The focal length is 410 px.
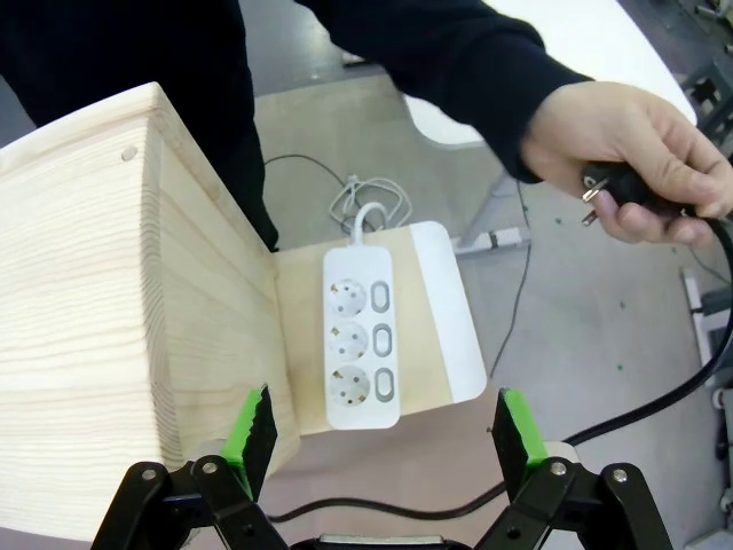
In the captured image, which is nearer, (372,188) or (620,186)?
(620,186)

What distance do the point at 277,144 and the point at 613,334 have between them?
5.043 ft

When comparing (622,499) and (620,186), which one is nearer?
(622,499)

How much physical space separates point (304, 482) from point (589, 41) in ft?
2.92

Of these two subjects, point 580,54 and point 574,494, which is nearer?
point 574,494

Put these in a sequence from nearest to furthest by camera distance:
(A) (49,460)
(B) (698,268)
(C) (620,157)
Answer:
(A) (49,460)
(C) (620,157)
(B) (698,268)

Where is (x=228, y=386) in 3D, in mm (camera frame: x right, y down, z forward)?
(-77, 57, 218)

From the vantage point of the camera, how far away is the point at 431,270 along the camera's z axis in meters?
0.44

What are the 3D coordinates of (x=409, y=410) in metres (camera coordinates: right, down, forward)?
(0.043, 0.128, 0.406)

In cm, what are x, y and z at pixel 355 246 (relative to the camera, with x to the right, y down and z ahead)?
(-1.2, -3.7, 40.8)

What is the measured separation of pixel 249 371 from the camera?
0.888ft

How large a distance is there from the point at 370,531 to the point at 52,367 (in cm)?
40.8

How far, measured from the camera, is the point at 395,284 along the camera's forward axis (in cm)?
44.1

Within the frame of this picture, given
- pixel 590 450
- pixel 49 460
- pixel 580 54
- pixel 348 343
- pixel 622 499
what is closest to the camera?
pixel 622 499

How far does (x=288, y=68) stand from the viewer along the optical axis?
1.77m

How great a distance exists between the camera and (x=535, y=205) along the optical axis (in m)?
1.51

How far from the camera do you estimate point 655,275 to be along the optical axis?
143.4 centimetres

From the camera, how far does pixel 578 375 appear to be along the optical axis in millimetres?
1338

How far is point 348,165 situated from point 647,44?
117.4 cm

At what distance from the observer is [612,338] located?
1.37 m

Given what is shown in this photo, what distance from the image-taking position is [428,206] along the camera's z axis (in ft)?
5.04

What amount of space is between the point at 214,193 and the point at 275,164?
1457mm

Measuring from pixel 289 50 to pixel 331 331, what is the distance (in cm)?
189.1
